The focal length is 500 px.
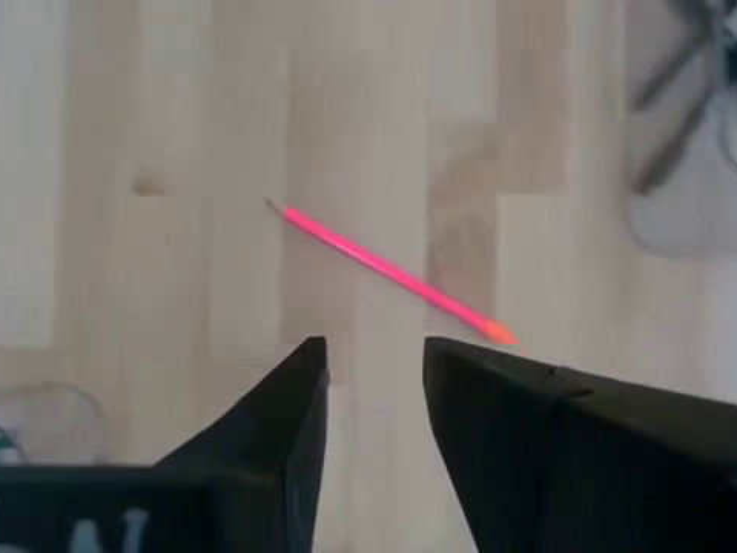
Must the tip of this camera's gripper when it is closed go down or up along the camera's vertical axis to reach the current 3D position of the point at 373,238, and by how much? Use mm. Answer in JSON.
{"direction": "up", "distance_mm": 43}

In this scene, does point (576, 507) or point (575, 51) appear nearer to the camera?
point (576, 507)

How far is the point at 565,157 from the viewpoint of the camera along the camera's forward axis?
1.158ft

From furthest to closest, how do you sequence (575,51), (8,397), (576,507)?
(575,51) → (8,397) → (576,507)

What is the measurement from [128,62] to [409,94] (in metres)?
0.183

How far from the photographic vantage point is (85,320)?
299mm

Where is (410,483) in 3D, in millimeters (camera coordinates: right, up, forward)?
(27, -136, 332)

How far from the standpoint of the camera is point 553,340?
35.0cm

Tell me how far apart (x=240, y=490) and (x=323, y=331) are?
28.5 centimetres

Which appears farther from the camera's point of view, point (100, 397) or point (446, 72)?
point (446, 72)

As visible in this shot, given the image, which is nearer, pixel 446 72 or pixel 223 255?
pixel 223 255

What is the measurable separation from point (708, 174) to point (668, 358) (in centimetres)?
13.2

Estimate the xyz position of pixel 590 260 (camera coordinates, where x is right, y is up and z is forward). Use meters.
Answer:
(0.150, 0.011, 0.355)

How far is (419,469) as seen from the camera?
33.3 centimetres

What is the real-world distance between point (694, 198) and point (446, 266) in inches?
7.26

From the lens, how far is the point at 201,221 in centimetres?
31.2

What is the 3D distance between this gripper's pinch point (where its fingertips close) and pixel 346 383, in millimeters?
223

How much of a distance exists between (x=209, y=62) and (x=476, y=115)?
0.589 ft

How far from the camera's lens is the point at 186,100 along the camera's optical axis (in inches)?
12.24

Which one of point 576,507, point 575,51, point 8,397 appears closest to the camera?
point 576,507

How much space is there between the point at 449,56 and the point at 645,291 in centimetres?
21.0

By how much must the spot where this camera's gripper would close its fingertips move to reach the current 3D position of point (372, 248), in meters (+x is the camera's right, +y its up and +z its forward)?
(0.002, 0.037, 0.220)

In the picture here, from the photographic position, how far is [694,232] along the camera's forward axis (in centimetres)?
36.8

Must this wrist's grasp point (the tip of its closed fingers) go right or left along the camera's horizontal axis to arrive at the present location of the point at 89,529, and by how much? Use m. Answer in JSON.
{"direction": "left", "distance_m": 0.020}

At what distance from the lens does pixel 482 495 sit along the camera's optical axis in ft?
0.260

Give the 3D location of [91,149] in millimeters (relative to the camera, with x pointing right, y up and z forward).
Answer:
(-176, 81, 301)

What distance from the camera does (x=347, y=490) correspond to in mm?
325
